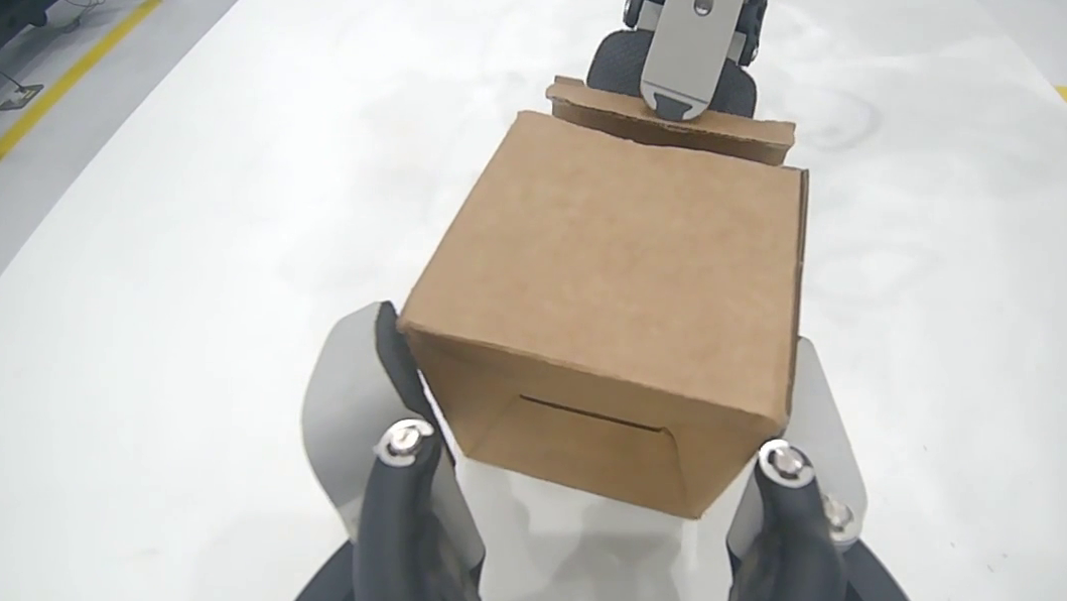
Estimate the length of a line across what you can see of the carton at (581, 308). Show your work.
Real size ~ 7.8 cm
Edges: (421, 273), (794, 355)
Size in the image = sqrt((794 - 421)**2 + (355 - 273)**2) = 382 px
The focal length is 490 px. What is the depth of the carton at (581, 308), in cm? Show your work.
Distance = focal length * real size / size in the image = 490 * 7.8 / 382 = 10.0 cm
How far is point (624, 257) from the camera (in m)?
0.10
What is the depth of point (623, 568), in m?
0.15
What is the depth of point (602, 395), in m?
0.10
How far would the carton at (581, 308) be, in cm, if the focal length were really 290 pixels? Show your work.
Distance = focal length * real size / size in the image = 290 * 7.8 / 382 = 5.9 cm
